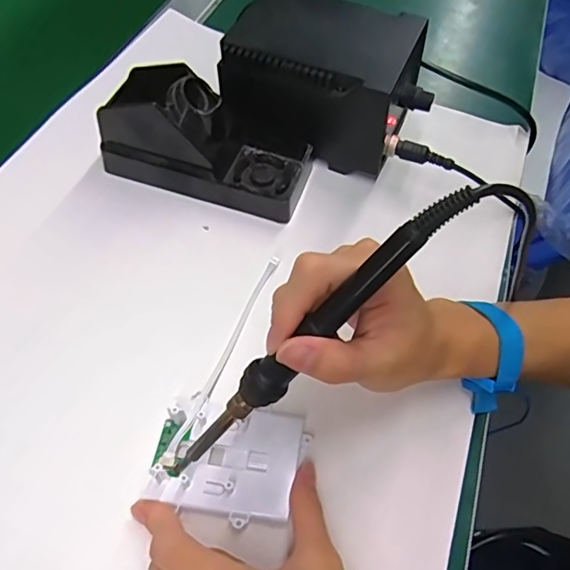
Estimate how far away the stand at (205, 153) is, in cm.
40.6
